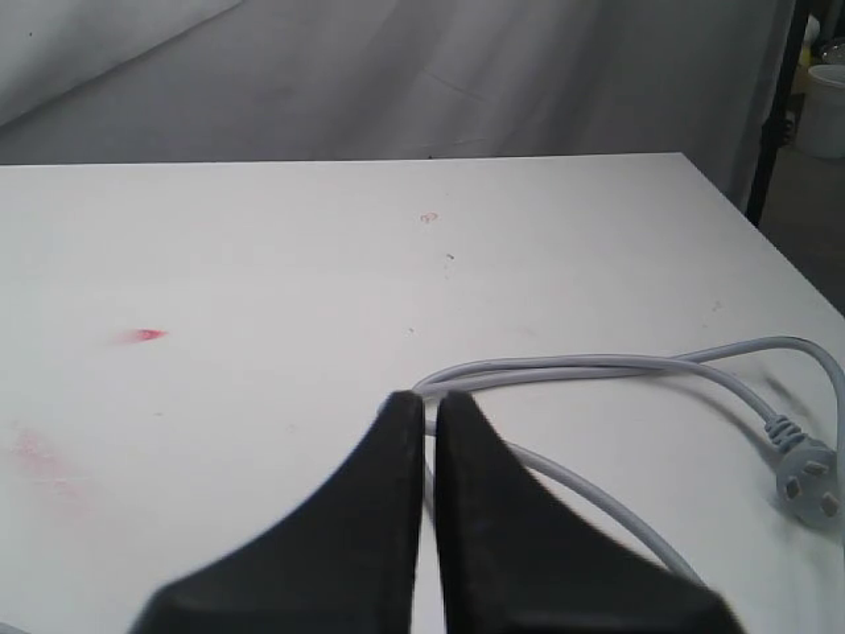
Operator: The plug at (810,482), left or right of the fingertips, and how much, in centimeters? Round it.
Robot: right: 18
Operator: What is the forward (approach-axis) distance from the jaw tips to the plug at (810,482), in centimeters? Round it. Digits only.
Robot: 15
